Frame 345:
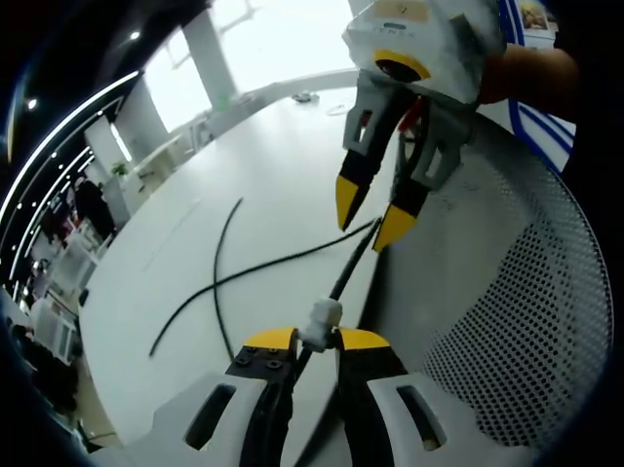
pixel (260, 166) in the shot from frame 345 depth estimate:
25 inches
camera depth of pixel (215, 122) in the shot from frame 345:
49 inches
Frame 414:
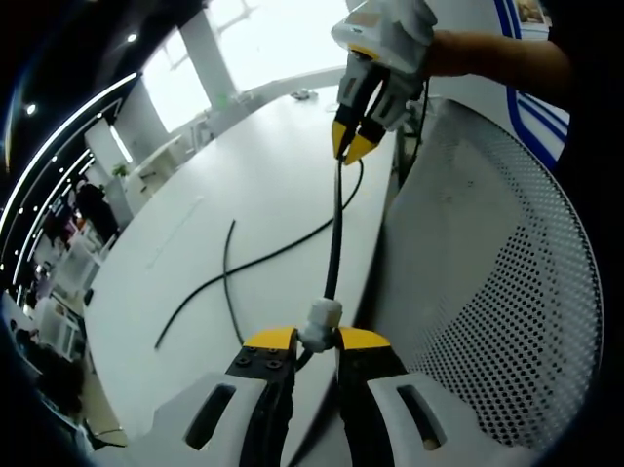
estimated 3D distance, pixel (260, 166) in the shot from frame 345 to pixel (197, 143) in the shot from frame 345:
62 inches
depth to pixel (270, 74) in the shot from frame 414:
76 inches
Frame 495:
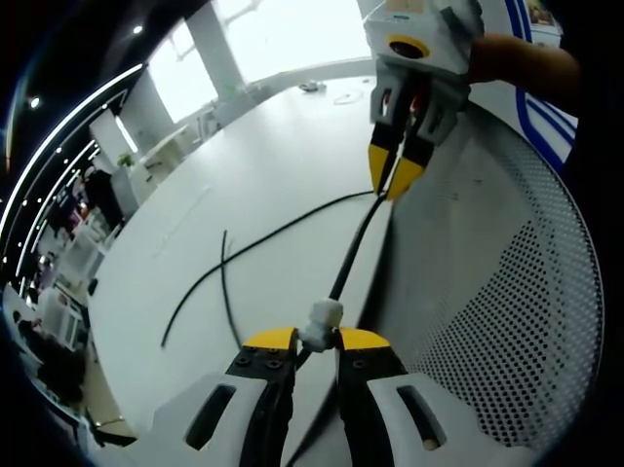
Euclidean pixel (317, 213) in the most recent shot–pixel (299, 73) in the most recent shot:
93 inches
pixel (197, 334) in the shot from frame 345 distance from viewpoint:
11 inches
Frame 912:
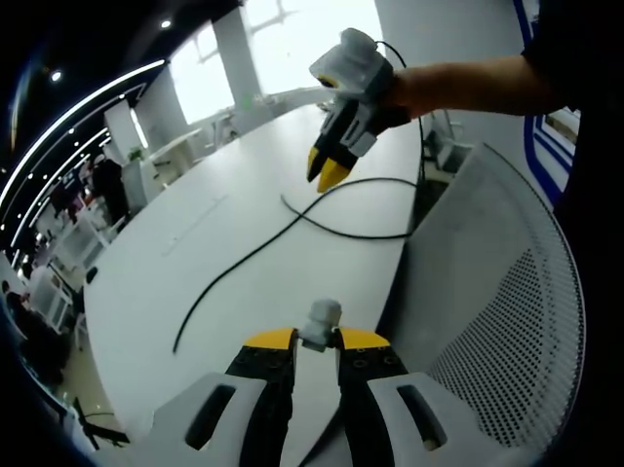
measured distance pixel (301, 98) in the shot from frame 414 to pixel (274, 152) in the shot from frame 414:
38 inches
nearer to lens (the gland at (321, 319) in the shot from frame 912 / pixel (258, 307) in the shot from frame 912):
The gland at (321, 319) in the shot from frame 912
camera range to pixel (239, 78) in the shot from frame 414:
80 inches
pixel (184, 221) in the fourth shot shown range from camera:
23 inches
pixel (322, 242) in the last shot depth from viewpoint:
16 inches
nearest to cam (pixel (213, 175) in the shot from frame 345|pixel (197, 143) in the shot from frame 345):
Pixel (213, 175) in the shot from frame 345
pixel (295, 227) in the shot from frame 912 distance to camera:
18 inches
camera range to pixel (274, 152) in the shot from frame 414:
27 inches
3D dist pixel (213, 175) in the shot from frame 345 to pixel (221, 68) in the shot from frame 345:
98 inches
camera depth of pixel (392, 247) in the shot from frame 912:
15 inches
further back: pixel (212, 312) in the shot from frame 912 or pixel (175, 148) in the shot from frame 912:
Pixel (175, 148) in the shot from frame 912
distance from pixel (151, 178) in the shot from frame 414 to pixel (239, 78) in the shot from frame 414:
118 inches
